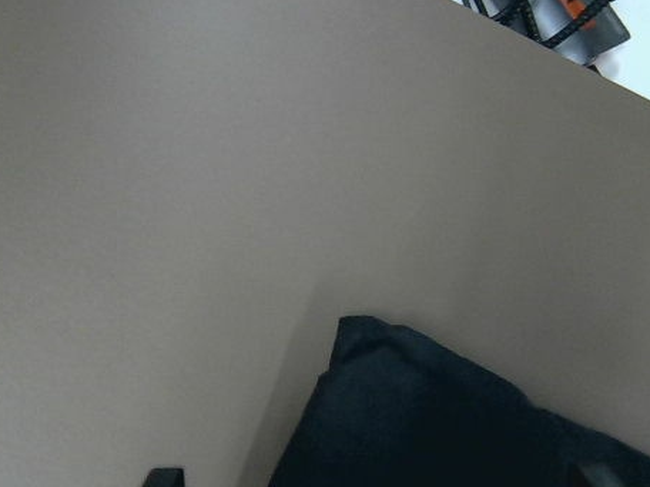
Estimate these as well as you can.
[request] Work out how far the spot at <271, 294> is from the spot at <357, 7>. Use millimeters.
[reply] 143 mm
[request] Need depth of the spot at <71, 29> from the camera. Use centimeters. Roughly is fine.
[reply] 27 cm
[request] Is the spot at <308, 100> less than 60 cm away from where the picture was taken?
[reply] yes
